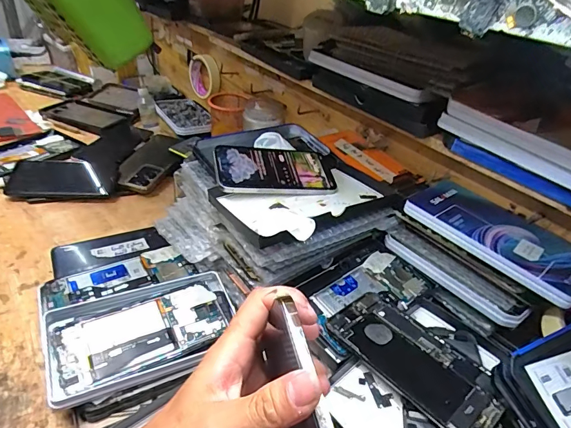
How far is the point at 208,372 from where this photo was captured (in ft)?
0.77

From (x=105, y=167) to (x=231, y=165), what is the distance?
0.31 metres

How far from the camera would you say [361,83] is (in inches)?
18.58

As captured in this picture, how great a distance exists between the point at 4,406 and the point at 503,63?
587 millimetres

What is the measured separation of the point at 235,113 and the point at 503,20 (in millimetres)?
613

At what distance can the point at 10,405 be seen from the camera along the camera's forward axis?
0.35 meters

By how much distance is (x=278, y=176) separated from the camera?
0.46 metres

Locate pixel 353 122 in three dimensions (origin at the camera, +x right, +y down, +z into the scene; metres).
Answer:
(0.103, -0.140, 0.596)

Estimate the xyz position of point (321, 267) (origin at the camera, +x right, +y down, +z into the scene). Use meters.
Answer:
(0.042, 0.062, 0.458)

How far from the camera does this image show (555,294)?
0.35 m

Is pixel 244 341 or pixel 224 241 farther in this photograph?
pixel 224 241

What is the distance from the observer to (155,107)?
2.690 feet

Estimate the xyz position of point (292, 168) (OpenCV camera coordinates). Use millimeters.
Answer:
(9, -55, 476)

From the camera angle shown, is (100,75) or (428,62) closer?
(428,62)

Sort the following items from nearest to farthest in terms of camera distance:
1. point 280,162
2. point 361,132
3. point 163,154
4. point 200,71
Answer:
point 280,162
point 361,132
point 163,154
point 200,71

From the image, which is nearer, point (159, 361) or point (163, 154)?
point (159, 361)

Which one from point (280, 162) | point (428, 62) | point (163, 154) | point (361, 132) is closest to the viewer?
point (428, 62)

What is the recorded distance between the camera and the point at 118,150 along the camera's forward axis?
70.7 centimetres

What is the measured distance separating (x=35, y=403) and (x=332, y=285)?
0.995ft

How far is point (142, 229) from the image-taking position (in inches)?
21.79

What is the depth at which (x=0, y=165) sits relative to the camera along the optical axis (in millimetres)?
622

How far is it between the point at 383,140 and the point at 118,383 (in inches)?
17.35

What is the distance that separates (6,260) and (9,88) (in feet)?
1.84
